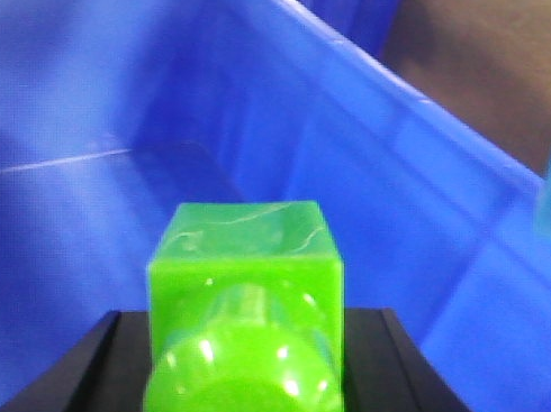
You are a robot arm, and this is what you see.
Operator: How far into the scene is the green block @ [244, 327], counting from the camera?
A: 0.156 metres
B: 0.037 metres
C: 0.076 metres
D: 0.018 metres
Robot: C
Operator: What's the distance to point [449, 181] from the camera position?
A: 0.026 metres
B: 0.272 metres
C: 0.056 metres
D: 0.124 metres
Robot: B
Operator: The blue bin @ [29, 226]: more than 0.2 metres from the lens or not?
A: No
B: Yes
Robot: B
